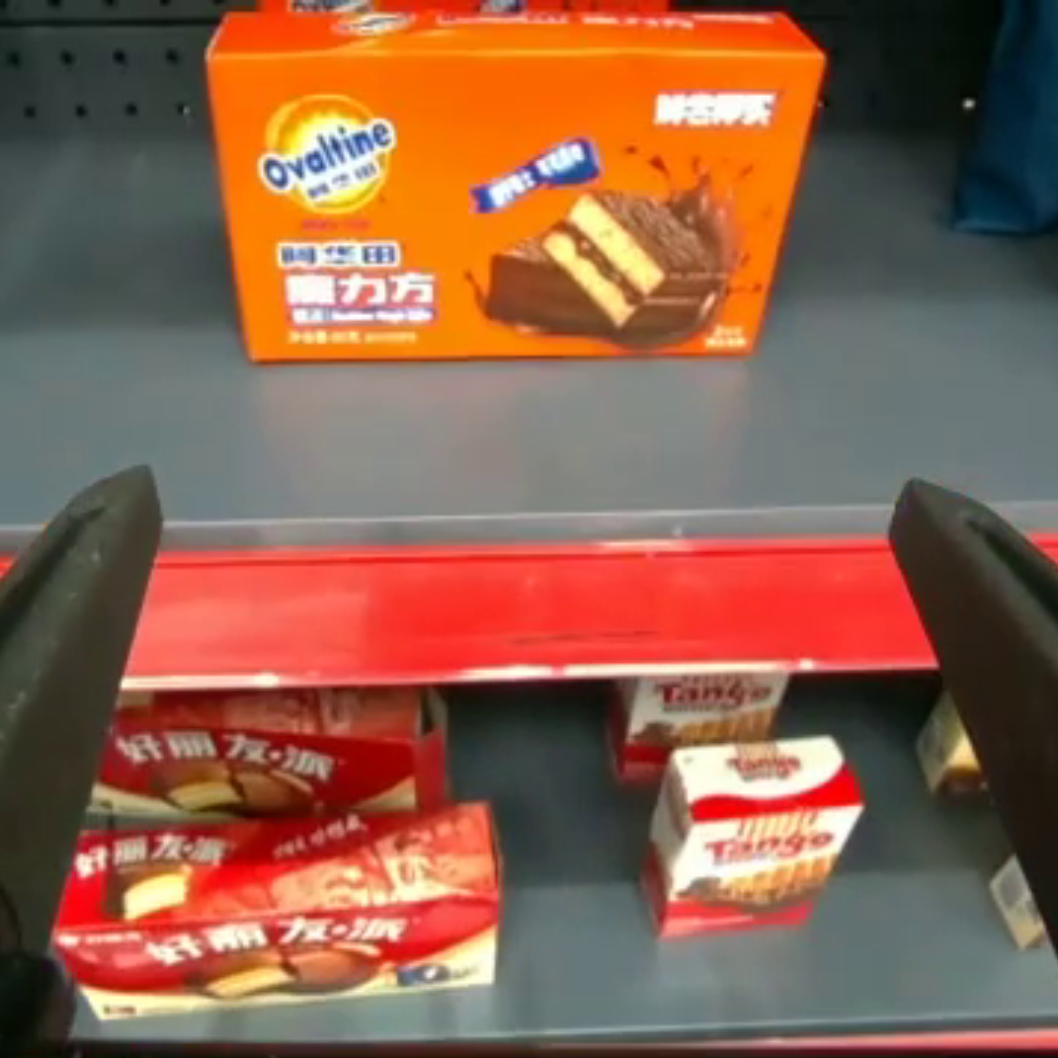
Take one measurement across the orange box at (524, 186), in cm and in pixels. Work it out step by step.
Physical span ≈ 17.5 cm
Edges: (223, 186), (795, 186)
Span in pixels = 795 - 223 = 572 px
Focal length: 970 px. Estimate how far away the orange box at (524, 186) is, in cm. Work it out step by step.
Depth = focal length × physical span / span in pixels = 970 × 17.5 / 572 = 29.7 cm
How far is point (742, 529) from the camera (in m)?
0.279
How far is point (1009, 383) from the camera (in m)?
0.326
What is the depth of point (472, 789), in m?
0.660
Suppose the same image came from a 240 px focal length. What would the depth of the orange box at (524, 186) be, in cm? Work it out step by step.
Depth = focal length × physical span / span in pixels = 240 × 17.5 / 572 = 7.3 cm
